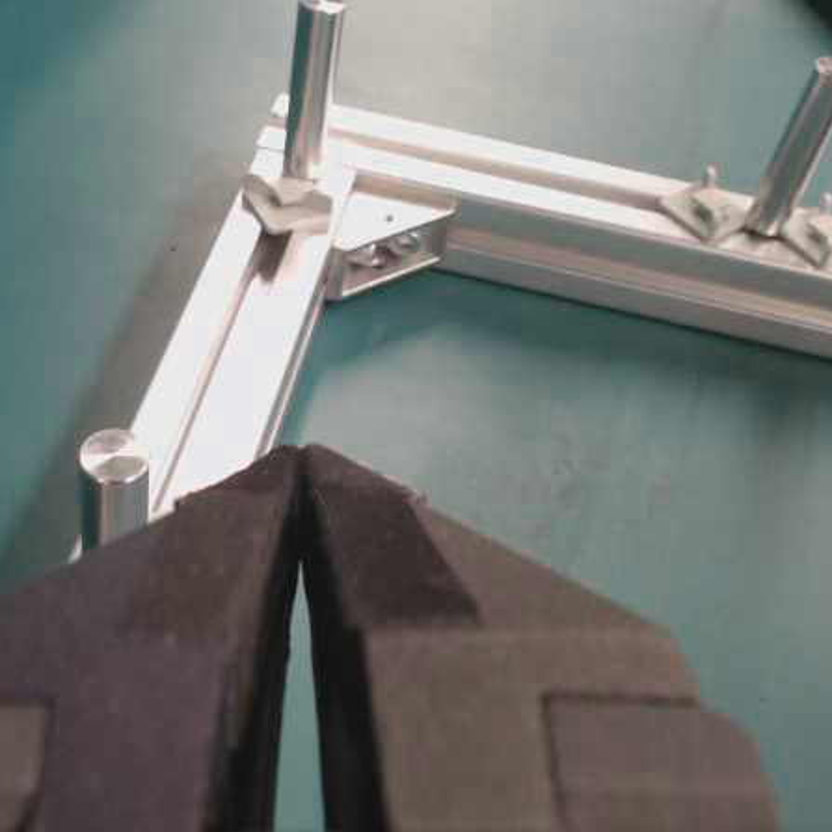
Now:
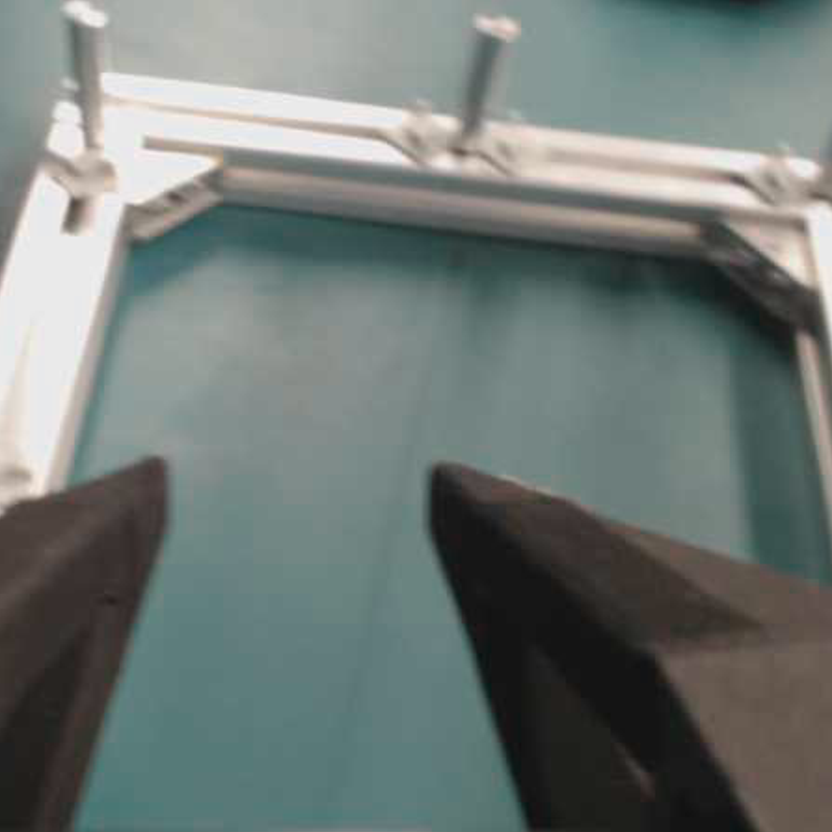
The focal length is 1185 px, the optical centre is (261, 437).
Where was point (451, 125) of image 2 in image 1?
[750, 203]
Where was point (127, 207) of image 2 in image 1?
[333, 253]
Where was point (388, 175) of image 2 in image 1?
[660, 252]
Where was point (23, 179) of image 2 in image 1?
[209, 214]
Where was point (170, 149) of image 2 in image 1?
[389, 195]
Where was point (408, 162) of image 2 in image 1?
[688, 239]
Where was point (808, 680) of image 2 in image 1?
on the gripper
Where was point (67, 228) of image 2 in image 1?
[260, 268]
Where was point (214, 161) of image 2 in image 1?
[444, 211]
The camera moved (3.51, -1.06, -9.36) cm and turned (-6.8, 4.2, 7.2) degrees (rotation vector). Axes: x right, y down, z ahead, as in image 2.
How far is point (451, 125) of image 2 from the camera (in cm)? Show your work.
Same point in image 1: (750, 203)
Lens distortion: small
Corrected for the turn = (750, 203) rotated by (6.8, -4.2, -7.2) degrees = (624, 6)
Shift in x = 624 − 451 = 173 px
Pixels from centre = 624 − 261 = 363 px
Depth = (focal length × move right − pixels from centre × move ahead) ÷ shift = (1185 × 3.51 − 363 × (-9.36)) ÷ 173 = (4159.35 − (-3397.68)) ÷ 173 = 7557.03 ÷ 173 = 43.7 cm
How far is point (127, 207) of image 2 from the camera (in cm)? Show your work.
Same point in image 1: (333, 253)
Lens distortion: small
Corrected for the turn = (333, 253) rotated by (6.8, -4.2, -7.2) degrees = (214, 104)
Shift in y = 104 − 207 = -103 px
Pixels from centre = 104 − 437 = -333 px
Depth = (focal length × move down − pixels from centre × move ahead) ÷ shift = (1185 × (-1.06) − (-333) × (-9.36)) ÷ (-103) = (-1256.1 − 3116.88) ÷ (-103) = -4372.98 ÷ (-103) = 42.5 cm
